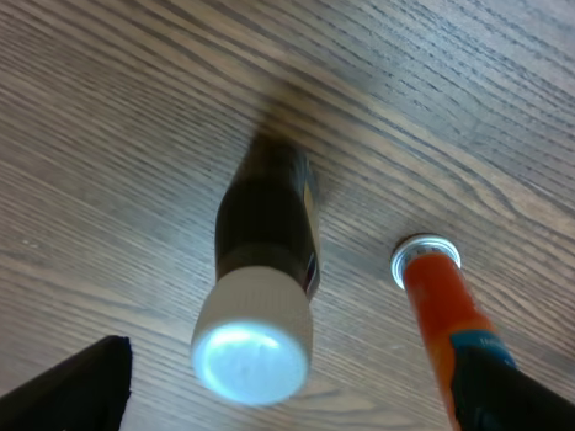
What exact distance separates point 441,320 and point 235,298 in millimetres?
96

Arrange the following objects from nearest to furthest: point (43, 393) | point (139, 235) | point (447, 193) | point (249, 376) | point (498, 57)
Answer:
point (43, 393), point (249, 376), point (498, 57), point (447, 193), point (139, 235)

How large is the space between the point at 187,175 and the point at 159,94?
39 millimetres

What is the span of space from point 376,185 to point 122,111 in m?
0.12

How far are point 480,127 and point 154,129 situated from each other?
147 millimetres

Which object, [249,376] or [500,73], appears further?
[500,73]

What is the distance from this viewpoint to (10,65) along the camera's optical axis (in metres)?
0.18

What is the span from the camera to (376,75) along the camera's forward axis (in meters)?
0.17

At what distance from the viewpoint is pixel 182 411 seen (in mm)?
270

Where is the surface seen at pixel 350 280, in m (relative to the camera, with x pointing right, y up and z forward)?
(0.034, -0.035, 0.214)

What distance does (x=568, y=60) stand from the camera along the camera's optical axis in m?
0.16

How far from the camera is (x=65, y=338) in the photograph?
0.25m

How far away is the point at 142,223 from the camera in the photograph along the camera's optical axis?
0.680ft

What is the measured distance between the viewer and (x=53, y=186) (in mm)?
201

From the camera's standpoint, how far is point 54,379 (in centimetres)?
6.9

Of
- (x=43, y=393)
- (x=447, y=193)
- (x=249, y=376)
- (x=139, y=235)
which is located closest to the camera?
(x=43, y=393)

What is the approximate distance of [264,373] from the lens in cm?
9.1

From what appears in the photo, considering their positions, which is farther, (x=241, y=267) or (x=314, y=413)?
(x=314, y=413)

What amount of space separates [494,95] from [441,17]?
4.0 centimetres

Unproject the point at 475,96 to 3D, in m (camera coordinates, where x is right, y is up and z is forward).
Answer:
(0.080, 0.051, 0.169)

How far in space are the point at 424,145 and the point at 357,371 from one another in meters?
0.14

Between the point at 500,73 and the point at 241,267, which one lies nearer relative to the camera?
the point at 241,267

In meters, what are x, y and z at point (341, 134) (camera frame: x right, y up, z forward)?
(0.024, 0.036, 0.180)
